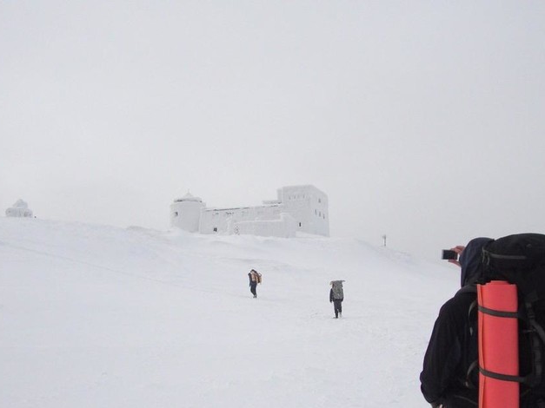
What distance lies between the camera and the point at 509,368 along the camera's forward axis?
2409mm

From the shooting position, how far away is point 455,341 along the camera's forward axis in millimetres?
2777

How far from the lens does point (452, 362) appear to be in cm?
278

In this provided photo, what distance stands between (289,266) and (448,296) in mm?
10540

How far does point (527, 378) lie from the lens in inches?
94.4

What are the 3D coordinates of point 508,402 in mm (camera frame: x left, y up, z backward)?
(-1449, -1223, -2389)

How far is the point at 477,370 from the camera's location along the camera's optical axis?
106 inches

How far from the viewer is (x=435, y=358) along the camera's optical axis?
9.18 ft

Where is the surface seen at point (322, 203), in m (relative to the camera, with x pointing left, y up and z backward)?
(-8.09, 0.03, -62.10)

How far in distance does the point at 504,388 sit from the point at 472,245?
103cm

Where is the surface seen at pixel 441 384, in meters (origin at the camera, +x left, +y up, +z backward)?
(-1.22, -1.32, -2.82)

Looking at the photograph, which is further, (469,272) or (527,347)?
(469,272)

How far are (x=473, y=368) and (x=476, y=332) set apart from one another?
24 centimetres

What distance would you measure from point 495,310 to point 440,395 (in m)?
0.86

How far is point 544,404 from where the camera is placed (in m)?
2.40

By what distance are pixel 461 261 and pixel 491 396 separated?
0.98 m

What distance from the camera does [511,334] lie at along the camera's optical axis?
96.0 inches

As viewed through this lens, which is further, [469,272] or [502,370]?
[469,272]

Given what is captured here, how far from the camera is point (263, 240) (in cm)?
3696

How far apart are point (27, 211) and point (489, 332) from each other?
51.8 m
